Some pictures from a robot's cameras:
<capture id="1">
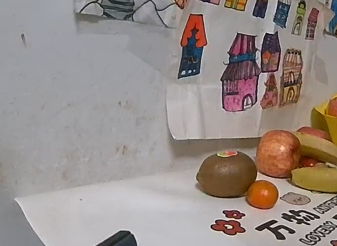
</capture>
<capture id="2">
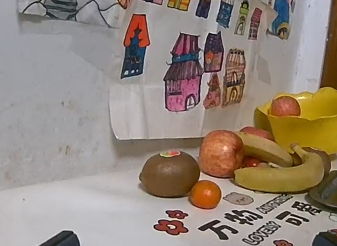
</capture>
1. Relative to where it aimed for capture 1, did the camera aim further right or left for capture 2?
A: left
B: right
B
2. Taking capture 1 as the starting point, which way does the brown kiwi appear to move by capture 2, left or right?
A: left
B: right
A
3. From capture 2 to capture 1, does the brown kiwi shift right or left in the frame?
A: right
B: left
A
